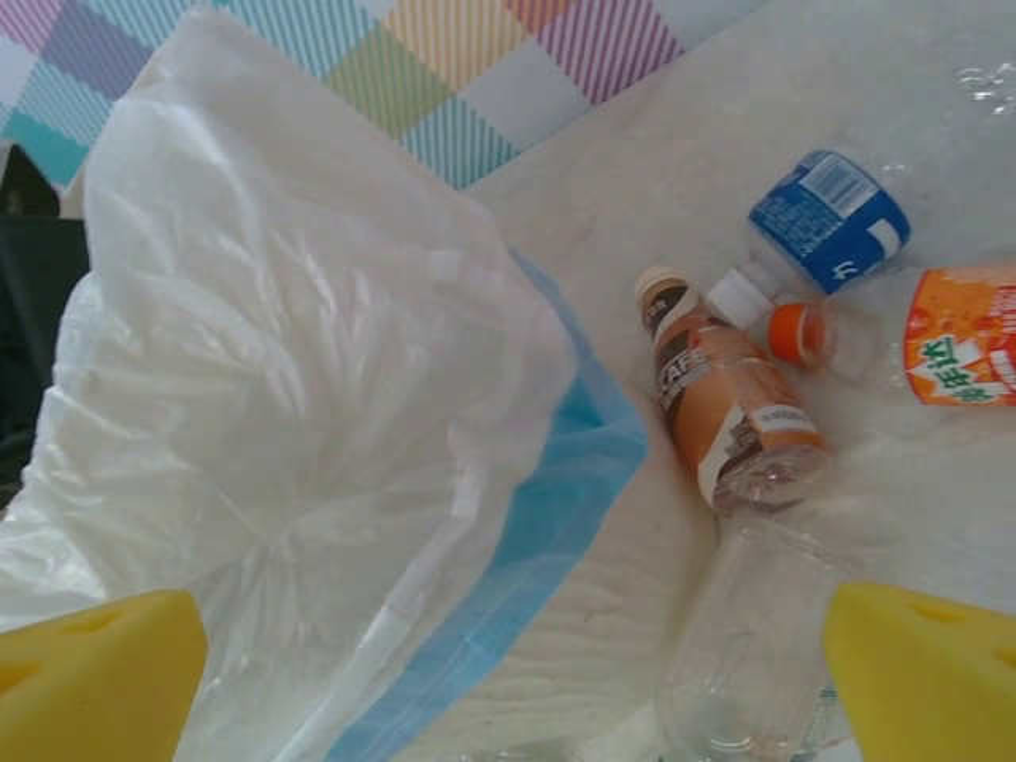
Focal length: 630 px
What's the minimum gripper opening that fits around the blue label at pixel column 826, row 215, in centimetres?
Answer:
I'd say 6.1 centimetres.
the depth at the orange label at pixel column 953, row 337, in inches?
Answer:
Its depth is about 9.5 inches.
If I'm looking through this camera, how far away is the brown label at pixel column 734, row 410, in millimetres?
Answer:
I'd estimate 284 millimetres.
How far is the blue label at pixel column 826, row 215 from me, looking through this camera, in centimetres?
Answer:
It's about 28.8 centimetres away.
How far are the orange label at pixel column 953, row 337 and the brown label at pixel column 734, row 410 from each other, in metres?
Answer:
Just about 0.088 metres.
